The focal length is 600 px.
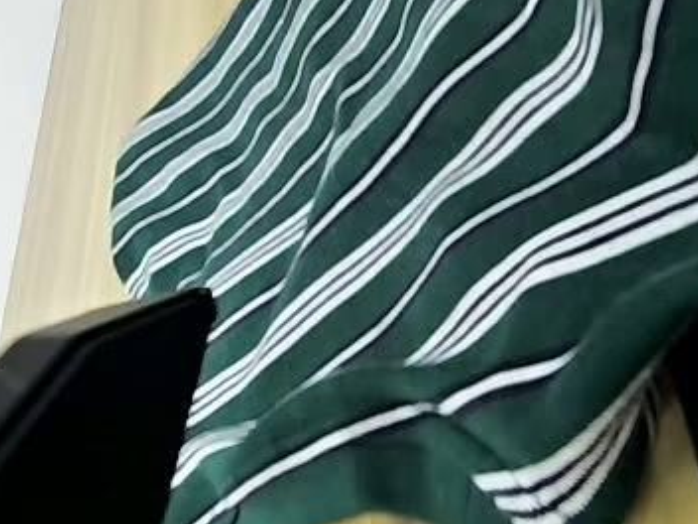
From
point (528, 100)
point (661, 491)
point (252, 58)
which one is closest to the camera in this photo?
point (661, 491)

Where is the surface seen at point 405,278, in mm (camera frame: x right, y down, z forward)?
(14, 4, 143)

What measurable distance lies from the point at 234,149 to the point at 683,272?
0.220 metres

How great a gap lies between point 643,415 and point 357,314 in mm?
84

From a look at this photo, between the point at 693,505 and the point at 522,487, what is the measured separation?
0.027m

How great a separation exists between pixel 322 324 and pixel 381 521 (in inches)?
2.20

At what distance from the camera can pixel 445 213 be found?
0.450 ft

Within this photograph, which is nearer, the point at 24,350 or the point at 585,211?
the point at 24,350

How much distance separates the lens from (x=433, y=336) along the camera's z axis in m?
0.130

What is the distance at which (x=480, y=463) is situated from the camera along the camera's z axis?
0.348 feet

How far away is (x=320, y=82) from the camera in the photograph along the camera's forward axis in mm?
224

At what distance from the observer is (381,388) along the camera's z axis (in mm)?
138

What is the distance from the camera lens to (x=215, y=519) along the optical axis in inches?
7.31

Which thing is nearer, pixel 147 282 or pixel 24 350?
pixel 24 350

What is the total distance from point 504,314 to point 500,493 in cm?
3.2

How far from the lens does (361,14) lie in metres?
0.211

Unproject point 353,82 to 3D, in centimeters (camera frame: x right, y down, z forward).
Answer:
(0.2, -6.0, 20.3)

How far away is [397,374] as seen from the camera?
0.446 ft

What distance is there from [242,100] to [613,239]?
20.7 cm

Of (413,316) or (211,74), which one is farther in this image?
(211,74)

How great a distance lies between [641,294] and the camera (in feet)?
0.254

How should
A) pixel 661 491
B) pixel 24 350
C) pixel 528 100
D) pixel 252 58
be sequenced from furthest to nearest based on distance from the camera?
1. pixel 252 58
2. pixel 528 100
3. pixel 661 491
4. pixel 24 350

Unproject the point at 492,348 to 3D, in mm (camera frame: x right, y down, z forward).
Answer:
(28, 17, 113)
